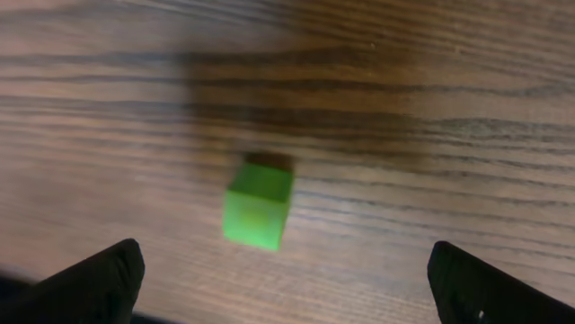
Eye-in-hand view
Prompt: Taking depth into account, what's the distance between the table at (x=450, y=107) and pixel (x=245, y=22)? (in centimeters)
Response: 8.5 centimeters

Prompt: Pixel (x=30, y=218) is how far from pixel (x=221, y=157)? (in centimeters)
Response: Somewhere around 14.3 centimeters.

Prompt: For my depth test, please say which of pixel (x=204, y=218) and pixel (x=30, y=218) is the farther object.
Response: It would be pixel (x=30, y=218).

